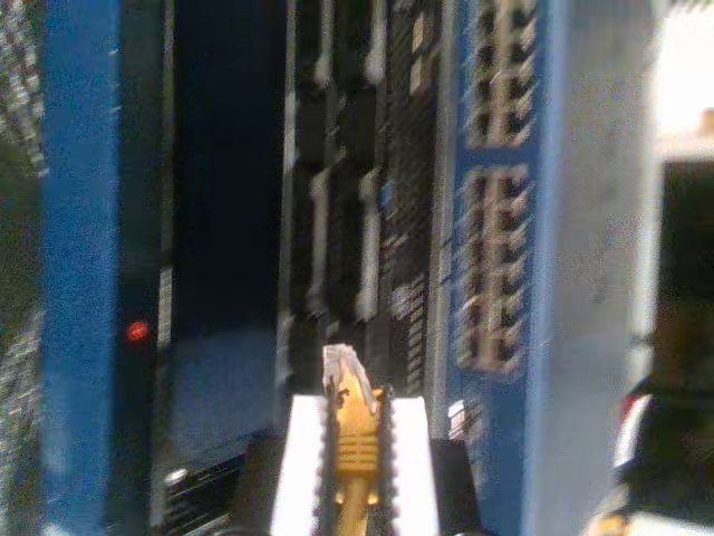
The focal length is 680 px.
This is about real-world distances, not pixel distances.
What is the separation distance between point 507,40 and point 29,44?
224 mm

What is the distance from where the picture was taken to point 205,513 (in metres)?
0.451

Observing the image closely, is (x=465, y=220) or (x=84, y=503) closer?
(x=465, y=220)

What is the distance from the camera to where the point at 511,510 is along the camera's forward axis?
0.304 m

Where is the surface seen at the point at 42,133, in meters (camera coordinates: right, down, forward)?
(-0.159, -0.065, 0.338)

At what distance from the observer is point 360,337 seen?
326 mm

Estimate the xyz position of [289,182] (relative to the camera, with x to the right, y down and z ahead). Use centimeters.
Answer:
(-3.8, -4.2, 34.2)

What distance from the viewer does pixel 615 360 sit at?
0.463 meters

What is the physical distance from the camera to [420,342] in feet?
1.024

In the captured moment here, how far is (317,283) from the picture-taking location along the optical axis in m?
0.336

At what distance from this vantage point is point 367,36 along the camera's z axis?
311 mm

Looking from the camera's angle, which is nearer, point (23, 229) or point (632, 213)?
point (23, 229)

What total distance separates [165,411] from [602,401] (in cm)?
27.3

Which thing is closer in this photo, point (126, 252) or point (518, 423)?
point (518, 423)

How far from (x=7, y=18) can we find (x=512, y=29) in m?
0.230

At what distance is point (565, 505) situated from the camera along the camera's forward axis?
36.2 centimetres

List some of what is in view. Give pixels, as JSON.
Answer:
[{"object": "cable", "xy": [354, 440]}]

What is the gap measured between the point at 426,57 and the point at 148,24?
16.8 cm
